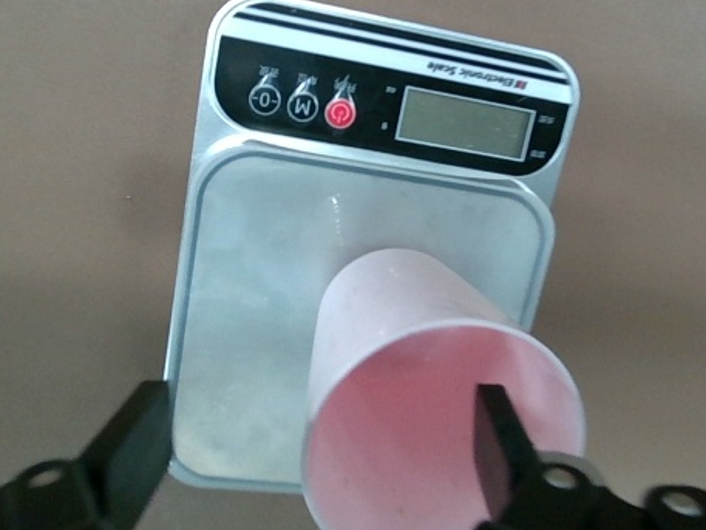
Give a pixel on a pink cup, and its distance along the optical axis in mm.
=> (425, 396), 225mm
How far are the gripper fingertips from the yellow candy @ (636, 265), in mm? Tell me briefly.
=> I'd need a view that shows the yellow candy, and this one doesn't.
